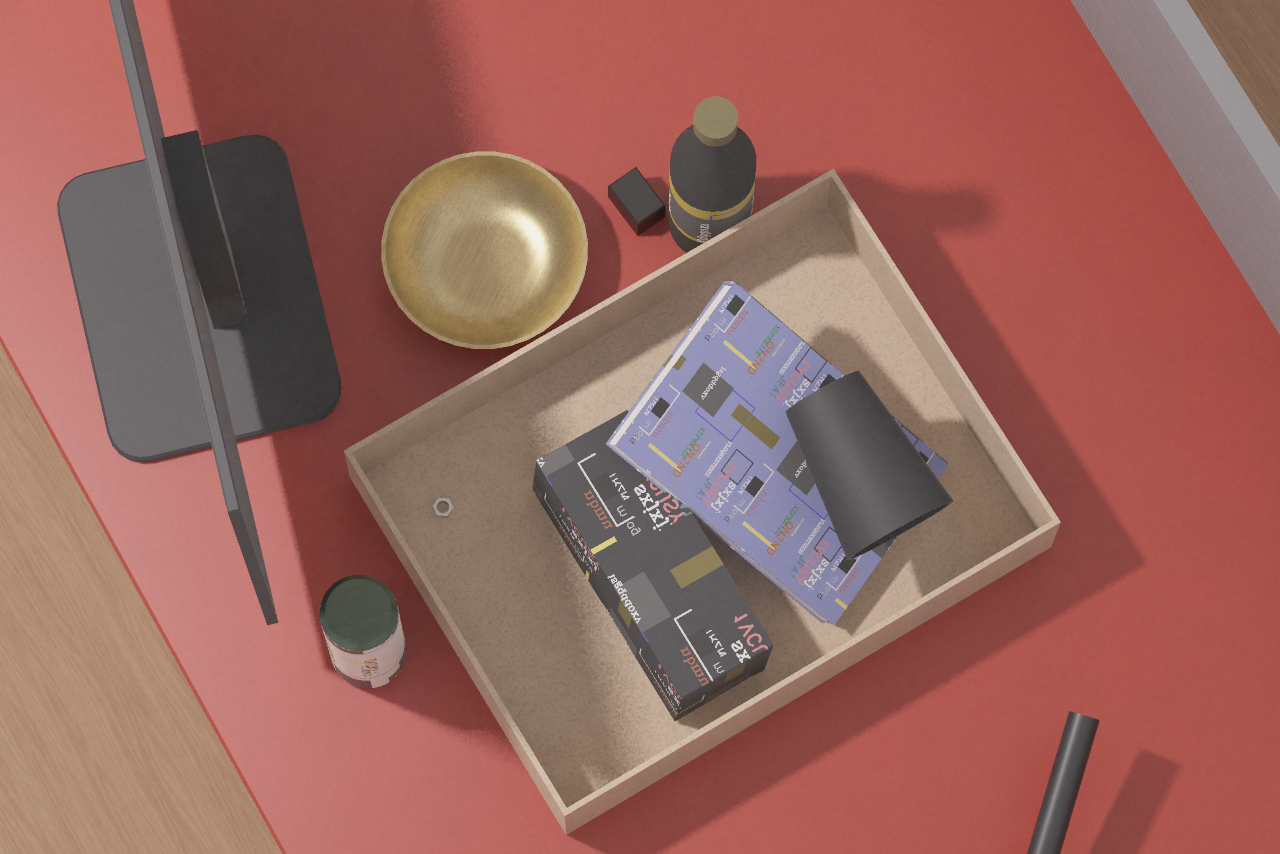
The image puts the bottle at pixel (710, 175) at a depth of three hundred sixteen centimetres.
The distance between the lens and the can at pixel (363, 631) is three hundred eleven centimetres.
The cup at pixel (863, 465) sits three hundred fifteen centimetres from the camera.
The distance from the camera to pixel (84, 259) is three hundred thirty-one centimetres.
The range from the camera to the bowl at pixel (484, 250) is three hundred thirty-two centimetres.
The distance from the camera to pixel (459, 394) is three hundred twenty-three centimetres.
